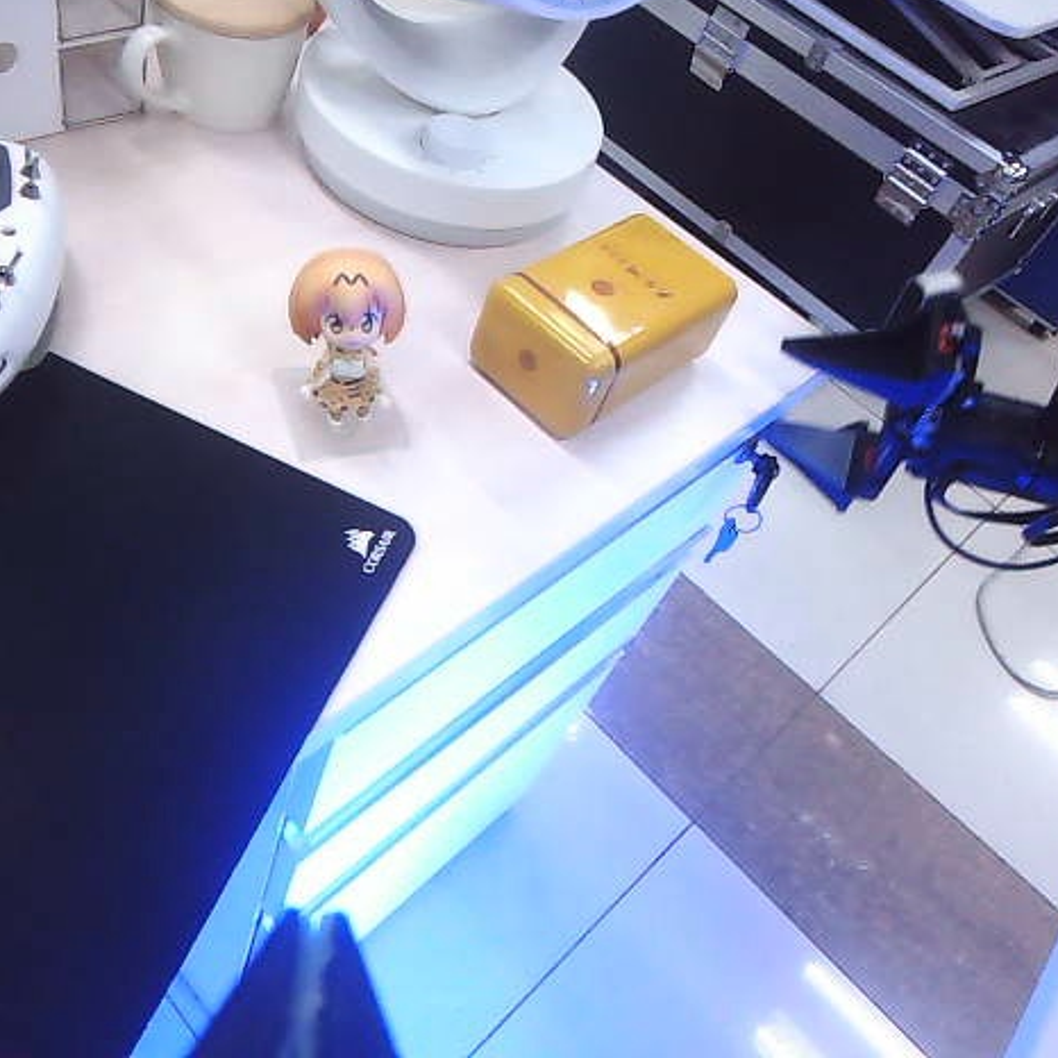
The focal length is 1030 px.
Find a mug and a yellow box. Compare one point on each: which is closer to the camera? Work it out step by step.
Mug: at (216, 37), depth: about 62.8 cm
Yellow box: at (602, 323), depth: about 54.8 cm
Depths: 54.8 < 62.8
Closer to the camera: yellow box
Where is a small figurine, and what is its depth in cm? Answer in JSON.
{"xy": [343, 332], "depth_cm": 48.7}
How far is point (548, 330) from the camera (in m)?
0.54
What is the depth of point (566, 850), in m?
1.22
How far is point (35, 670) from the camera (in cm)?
42.1
